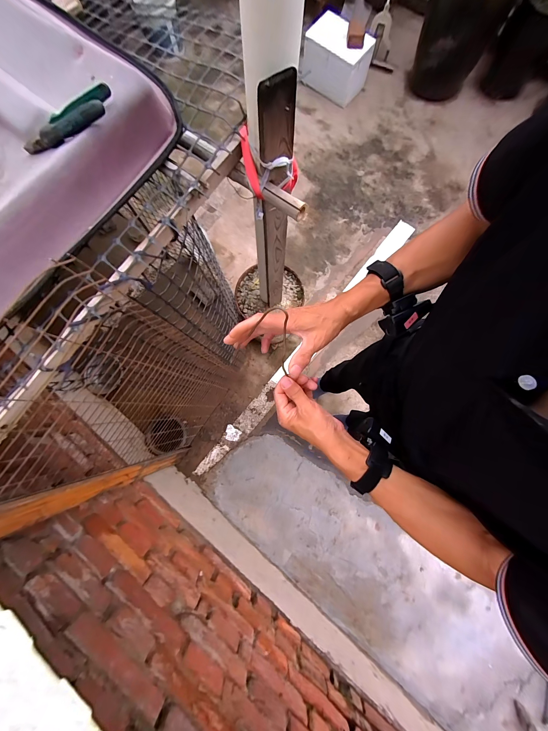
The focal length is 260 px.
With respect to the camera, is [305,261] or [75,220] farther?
[305,261]

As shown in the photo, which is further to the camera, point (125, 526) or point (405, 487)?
point (125, 526)

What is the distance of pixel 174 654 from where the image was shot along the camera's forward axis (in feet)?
1.94

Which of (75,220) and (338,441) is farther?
(75,220)

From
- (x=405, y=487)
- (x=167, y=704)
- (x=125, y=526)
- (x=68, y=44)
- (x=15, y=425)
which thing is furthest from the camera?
(x=125, y=526)

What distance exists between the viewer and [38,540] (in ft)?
2.01

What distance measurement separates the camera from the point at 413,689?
1107mm

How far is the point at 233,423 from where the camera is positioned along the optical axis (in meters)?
1.35

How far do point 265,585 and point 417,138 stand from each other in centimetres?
250.1

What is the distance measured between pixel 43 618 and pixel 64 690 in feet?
0.66

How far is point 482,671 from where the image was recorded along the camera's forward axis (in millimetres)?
1108

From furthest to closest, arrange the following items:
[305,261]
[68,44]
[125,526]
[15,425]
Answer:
1. [305,261]
2. [125,526]
3. [68,44]
4. [15,425]

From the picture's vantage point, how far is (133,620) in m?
0.60

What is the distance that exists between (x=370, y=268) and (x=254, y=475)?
3.796ft

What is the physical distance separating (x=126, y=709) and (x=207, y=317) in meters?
0.79

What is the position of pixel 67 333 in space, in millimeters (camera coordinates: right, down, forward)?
(-321, -50, 406)

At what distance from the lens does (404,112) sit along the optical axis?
163.5 cm

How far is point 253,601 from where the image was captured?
36.21 inches

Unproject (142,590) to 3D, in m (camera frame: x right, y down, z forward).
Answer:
(-0.338, 0.581, 0.673)

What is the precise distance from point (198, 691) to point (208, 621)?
0.547 feet

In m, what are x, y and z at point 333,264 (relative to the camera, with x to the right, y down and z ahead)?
(0.339, -0.569, 1.478)

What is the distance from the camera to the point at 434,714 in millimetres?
1093

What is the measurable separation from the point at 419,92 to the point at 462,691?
3112 millimetres
